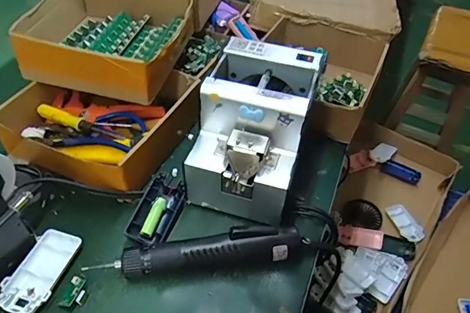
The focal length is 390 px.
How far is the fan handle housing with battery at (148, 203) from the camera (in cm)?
47.8
